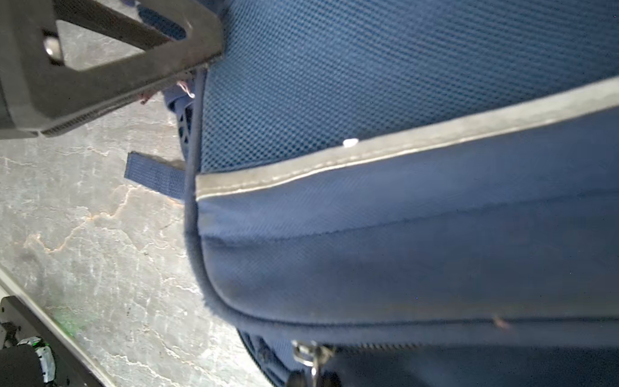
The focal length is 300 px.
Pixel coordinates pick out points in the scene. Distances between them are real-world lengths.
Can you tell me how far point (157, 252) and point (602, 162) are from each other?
308mm

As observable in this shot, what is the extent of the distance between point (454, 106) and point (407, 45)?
0.024 metres

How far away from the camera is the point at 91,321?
0.315 meters

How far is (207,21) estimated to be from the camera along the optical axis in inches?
4.78

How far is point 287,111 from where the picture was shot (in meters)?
0.110

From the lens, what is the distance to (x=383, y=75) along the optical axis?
0.096 meters

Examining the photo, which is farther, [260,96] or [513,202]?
[260,96]

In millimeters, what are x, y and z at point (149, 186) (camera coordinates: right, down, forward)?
(-148, -5, 285)

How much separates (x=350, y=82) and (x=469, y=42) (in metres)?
0.035

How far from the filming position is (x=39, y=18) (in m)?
0.092

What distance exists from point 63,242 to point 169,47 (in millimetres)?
338

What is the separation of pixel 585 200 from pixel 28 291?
512mm

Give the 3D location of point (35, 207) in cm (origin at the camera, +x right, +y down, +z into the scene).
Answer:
(-32.8, 1.7, 36.9)

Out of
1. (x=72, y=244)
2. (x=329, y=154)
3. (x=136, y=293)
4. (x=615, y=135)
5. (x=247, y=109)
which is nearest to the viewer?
(x=615, y=135)

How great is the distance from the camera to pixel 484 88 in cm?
8.2

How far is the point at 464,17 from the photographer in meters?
0.088

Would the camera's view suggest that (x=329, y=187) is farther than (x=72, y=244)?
No

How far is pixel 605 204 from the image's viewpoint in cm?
6.7

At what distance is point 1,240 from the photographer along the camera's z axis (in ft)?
1.299

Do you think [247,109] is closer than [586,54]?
No

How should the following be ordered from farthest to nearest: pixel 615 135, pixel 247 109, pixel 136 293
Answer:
1. pixel 136 293
2. pixel 247 109
3. pixel 615 135

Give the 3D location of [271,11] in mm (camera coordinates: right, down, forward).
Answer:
(-14, -63, 118)

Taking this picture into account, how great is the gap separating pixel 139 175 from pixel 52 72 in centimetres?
21.4
